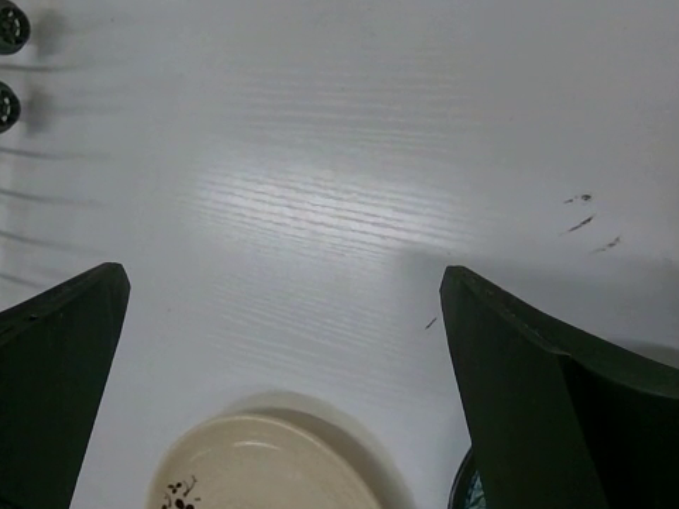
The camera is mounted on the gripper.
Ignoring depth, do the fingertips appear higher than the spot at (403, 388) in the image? Yes.
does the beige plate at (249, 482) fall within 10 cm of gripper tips No.
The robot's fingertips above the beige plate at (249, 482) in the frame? Yes.
